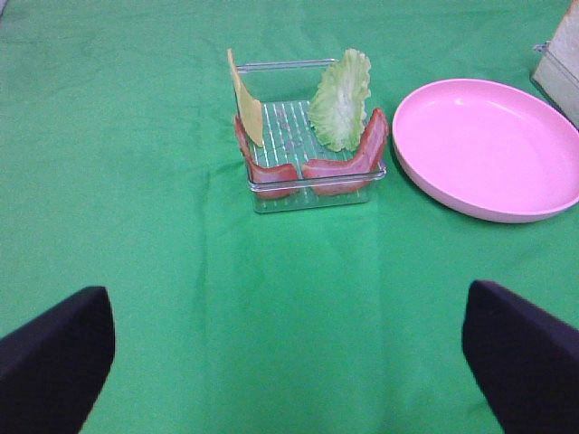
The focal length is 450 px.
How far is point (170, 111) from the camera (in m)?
0.537
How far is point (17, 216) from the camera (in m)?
0.431
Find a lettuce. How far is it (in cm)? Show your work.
Location: (336, 113)
Edges: (331, 148), (347, 50)
Apparent span = sqrt((347 - 331)**2 + (148 - 50)**2) = 99 px
True span ~ 10.7 cm
Depth = focal length * true span / apparent span = 450 * 10.7 / 99 = 48.6 cm
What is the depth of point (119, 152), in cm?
49.2
